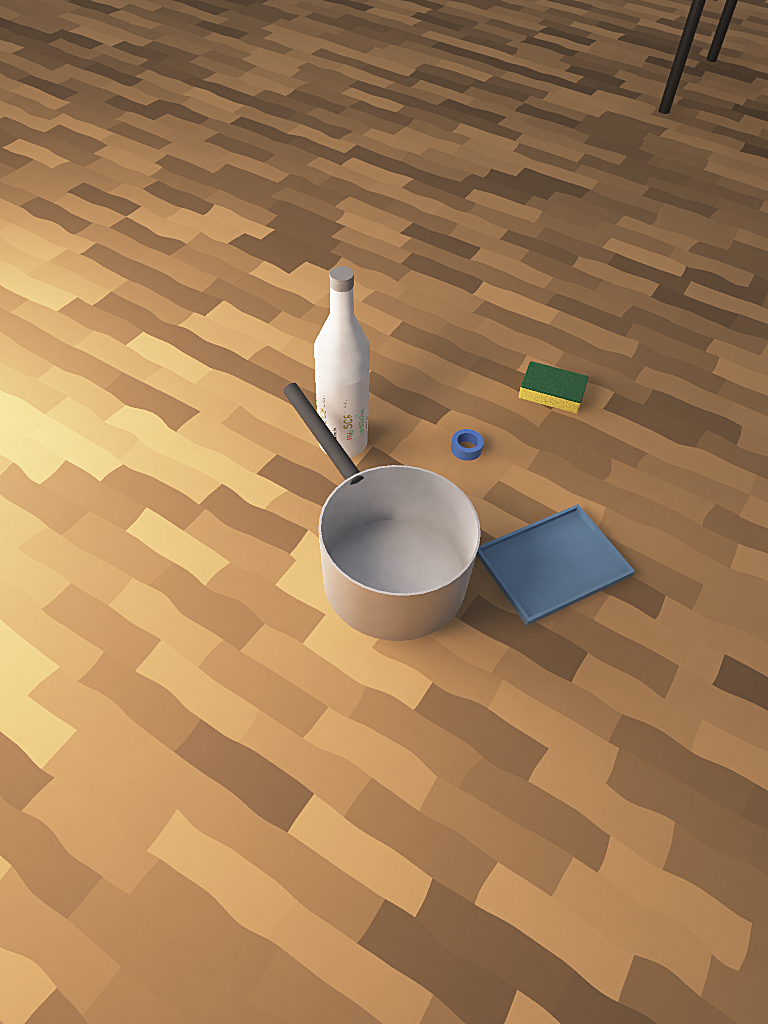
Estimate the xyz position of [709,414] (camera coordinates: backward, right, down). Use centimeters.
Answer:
(-125.0, 53.2, -15.9)

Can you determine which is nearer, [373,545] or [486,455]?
[373,545]

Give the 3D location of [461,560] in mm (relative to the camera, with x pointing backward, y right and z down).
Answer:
(-1046, 106, 66)

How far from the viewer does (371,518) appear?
107.6 centimetres

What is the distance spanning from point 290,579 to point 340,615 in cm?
9.1

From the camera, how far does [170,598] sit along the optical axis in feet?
3.282

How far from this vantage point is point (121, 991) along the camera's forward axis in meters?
0.733

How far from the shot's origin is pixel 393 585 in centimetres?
102.1

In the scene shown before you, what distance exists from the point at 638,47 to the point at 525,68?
377 mm

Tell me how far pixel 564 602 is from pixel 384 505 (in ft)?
0.902

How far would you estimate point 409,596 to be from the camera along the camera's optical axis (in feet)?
2.903

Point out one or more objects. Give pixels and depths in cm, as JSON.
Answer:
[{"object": "sponge", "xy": [553, 387], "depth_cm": 123.2}, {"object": "tray", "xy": [553, 563], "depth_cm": 105.4}]

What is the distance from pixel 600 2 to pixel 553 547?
2.097 metres

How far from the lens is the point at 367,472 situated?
39.27 inches

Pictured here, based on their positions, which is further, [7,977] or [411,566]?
[411,566]

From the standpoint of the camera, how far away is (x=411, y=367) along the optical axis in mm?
1293

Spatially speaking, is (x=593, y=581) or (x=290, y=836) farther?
(x=593, y=581)

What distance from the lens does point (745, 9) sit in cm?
235.2
